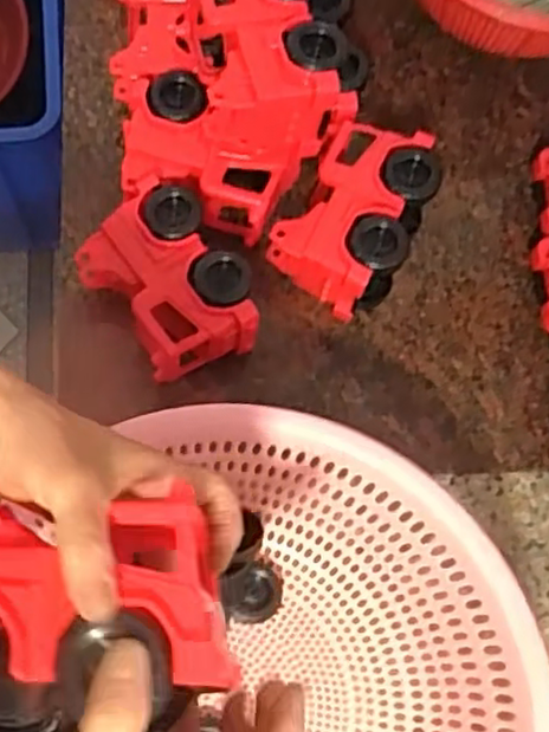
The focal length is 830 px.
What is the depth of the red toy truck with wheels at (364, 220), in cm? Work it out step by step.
Opposite edges: (425, 132), (311, 296)
True span ~ 17.1 cm
Span in pixels = sqrt((425 - 311)**2 + (296 - 132)**2) = 200 px
Distance from the camera = focal length * true span / span in pixels = 830 * 17.1 / 200 = 71.0 cm
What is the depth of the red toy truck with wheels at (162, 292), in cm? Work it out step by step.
Opposite edges: (124, 200), (242, 353)
True span ~ 16.0 cm
Span in pixels = sqrt((242 - 124)**2 + (353 - 200)**2) = 193 px
Distance from the camera = focal length * true span / span in pixels = 830 * 16.0 / 193 = 68.8 cm
